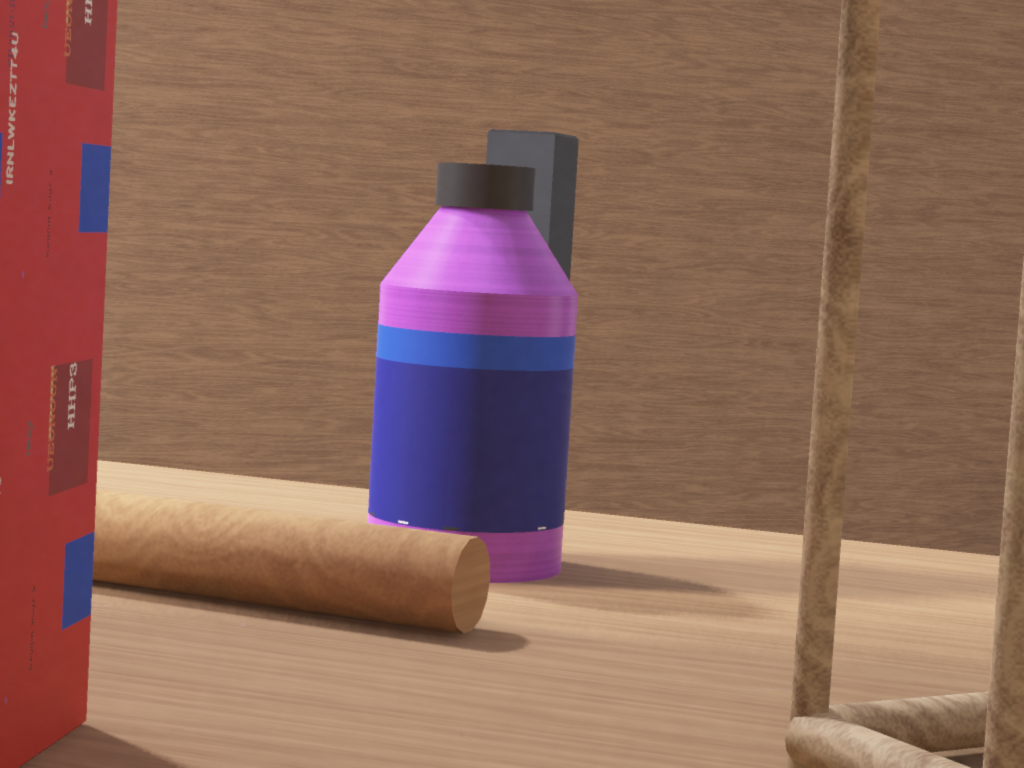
The spot at pixel (519, 407) is at a depth of 60 centimetres.
The bottle at (477, 376) is at a depth of 60 centimetres.
The spot at pixel (114, 203) is at a depth of 387 centimetres.
The spot at pixel (374, 508) is at a depth of 62 centimetres.
The spot at pixel (433, 64) is at a depth of 406 centimetres.
The spot at pixel (710, 379) is at a depth of 434 centimetres.
distance from the bottle at (477, 376) to the spot at pixel (24, 15) is roughly 26 centimetres
